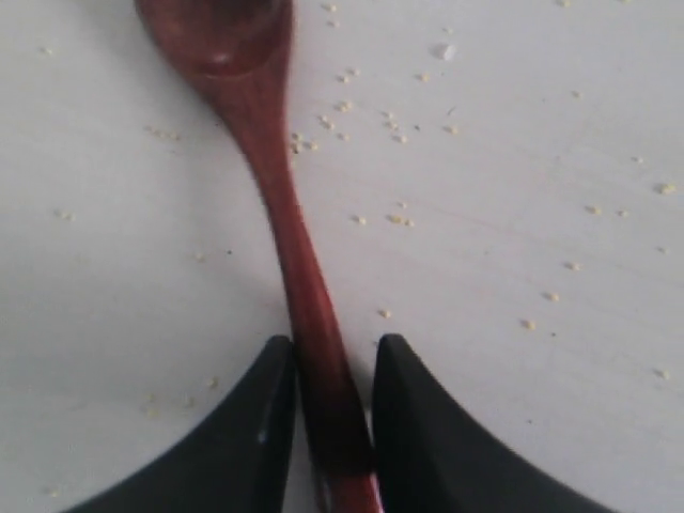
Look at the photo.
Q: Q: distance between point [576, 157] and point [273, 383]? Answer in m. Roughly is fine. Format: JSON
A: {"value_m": 0.10}
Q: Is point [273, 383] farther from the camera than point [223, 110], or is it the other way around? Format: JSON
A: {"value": "point [223, 110]"}
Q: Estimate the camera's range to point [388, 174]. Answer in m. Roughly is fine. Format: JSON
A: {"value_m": 0.14}
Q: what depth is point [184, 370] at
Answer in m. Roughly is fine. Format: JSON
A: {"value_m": 0.13}
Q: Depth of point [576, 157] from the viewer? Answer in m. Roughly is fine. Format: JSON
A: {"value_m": 0.14}
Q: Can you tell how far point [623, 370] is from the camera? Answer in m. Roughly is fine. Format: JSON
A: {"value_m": 0.13}
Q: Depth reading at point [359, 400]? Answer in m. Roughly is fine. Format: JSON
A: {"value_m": 0.13}
